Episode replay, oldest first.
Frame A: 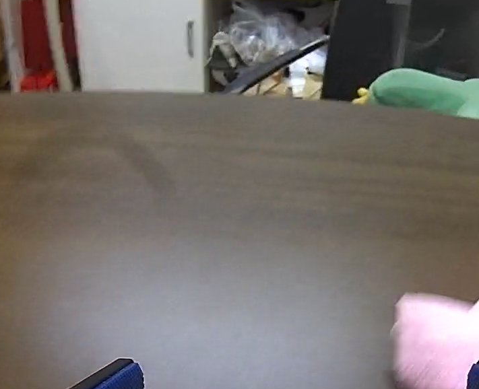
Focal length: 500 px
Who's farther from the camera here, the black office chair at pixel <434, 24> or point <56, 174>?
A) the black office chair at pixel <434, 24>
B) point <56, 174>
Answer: A
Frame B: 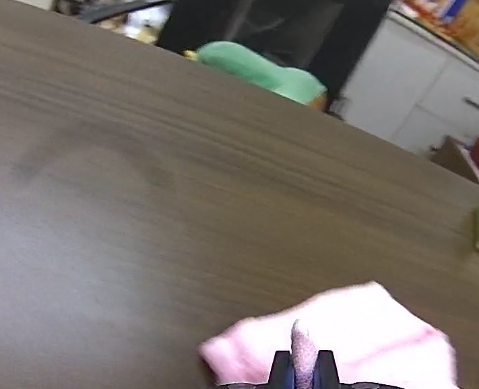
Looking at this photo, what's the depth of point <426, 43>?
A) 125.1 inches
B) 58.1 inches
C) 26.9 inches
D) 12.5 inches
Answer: B
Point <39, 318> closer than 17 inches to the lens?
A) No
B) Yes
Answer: B
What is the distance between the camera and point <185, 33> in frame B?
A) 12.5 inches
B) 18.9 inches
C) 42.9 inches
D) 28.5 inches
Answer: C
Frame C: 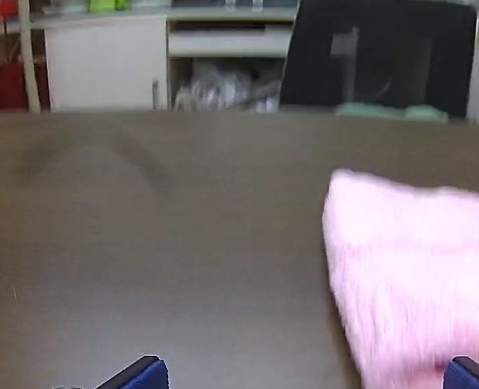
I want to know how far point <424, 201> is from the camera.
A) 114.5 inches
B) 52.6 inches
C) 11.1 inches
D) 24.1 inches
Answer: C
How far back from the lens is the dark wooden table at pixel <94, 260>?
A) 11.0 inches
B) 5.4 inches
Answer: A
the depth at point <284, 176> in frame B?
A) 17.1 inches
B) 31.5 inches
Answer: A
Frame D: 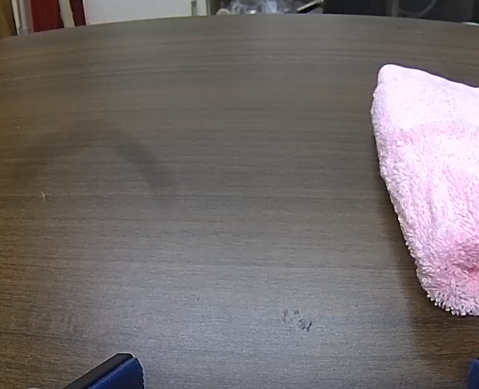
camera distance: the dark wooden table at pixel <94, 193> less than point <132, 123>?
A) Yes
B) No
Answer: A
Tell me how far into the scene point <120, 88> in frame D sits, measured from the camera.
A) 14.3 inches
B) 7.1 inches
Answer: A
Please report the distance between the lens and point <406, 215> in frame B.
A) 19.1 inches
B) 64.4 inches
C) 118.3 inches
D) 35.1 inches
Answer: A
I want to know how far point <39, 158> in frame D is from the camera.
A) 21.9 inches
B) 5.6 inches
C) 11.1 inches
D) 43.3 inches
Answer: C
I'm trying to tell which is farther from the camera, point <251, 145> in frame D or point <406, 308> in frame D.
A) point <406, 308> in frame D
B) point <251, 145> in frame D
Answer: B
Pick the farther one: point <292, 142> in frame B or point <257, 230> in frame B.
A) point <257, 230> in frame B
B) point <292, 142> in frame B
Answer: B
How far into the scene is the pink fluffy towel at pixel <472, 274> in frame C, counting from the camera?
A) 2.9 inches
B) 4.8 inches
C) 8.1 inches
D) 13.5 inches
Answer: C
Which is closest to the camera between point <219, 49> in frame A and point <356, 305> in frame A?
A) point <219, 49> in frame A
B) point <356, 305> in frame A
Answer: B
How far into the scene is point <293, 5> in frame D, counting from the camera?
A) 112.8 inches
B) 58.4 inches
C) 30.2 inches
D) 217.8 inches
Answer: B
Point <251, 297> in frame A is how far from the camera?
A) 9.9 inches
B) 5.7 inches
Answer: A
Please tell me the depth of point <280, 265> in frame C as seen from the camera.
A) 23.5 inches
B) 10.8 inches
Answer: B
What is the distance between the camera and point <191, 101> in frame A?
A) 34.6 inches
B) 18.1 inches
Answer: B
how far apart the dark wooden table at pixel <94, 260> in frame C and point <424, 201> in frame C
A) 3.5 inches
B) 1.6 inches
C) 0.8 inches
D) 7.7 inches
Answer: D
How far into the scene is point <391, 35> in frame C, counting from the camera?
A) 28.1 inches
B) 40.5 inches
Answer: B
